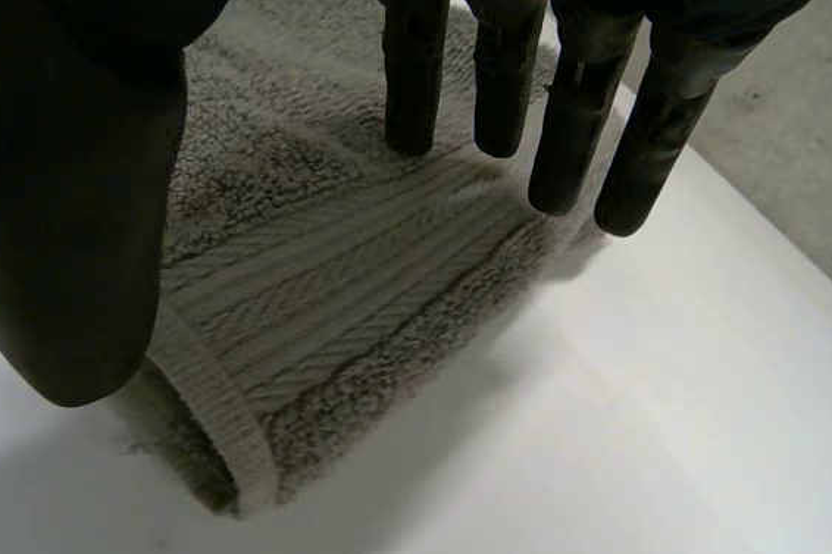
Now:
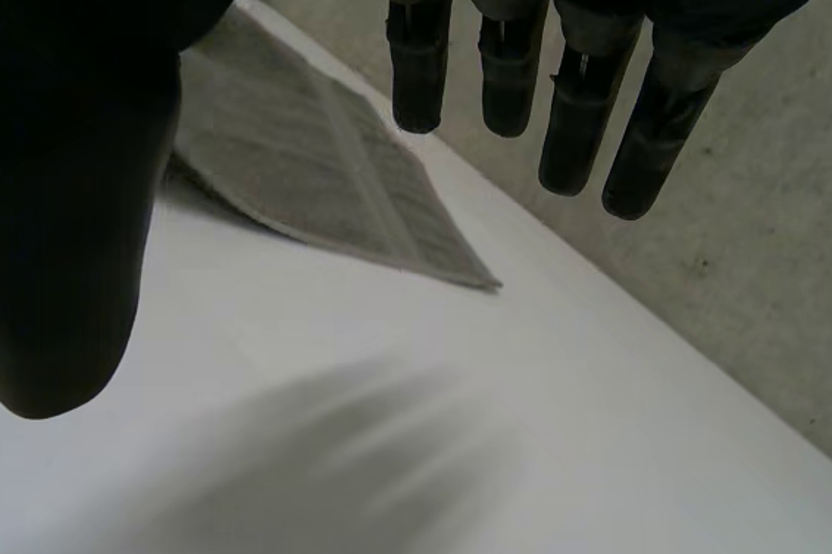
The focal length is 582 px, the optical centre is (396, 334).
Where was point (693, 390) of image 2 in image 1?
[723, 209]
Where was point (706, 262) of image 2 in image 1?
[755, 95]
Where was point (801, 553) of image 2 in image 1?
[801, 332]
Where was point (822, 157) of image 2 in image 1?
out of view
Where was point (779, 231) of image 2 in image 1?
out of view
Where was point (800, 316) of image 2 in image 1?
out of view
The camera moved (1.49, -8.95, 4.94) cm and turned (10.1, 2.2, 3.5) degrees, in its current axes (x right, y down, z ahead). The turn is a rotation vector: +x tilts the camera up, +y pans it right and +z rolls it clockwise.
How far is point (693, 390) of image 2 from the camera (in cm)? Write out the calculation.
Match in image 1: (723, 209)
Lens distortion: small
With the camera's turn undone = (723, 209) rotated by (-10.1, -2.2, -3.5) degrees = (682, 297)
Shift in y = 297 - 390 = -93 px
Pixels from centre = 297 - 334 = -37 px
Depth = (focal length * move down - pixels from centre * move ahead) / shift = (582 * (-8.95) - (-37) * 4.94) / (-93) = (-5208.9 - (-182.78)) / (-93) = -5026.12 / (-93) = 54.0 cm
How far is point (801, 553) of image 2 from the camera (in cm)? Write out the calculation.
Match in image 1: (801, 332)
Lens distortion: small
With the camera's turn undone = (801, 332) rotated by (-10.1, -2.2, -3.5) degrees = (775, 410)
Shift in y = 410 - 553 = -143 px
Pixels from centre = 410 - 334 = 76 px
Depth = (focal length * move down - pixels from centre * move ahead) / shift = (582 * (-8.95) - 76 * 4.94) / (-143) = (-5208.9 - 375.44) / (-143) = -5584.34 / (-143) = 39.1 cm
